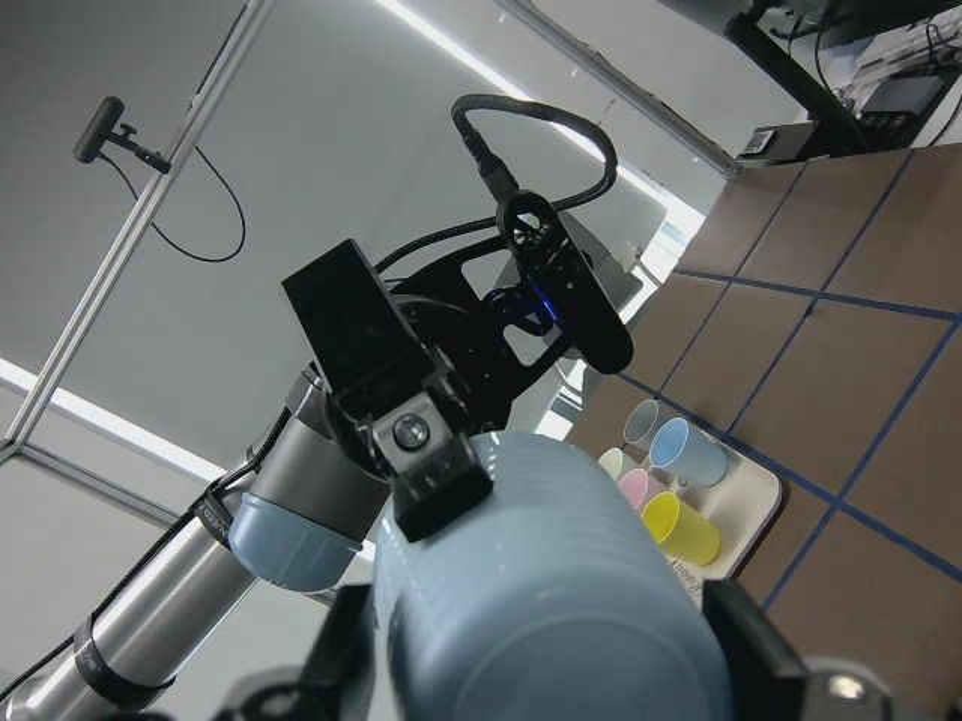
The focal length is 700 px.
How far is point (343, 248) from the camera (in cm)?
19.3
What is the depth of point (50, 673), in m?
0.504
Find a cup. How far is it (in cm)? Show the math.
Position in the image: (680, 529)
Edges: (647, 504), (714, 557)
Size in pixels = sqrt((714 - 647)**2 + (557 - 504)**2) = 85 px
Physical size ~ 10.4 cm
Depth = focal length * physical size / size in pixels = 700 * 10.4 / 85 = 85.6 cm
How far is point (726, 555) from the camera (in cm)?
86.9
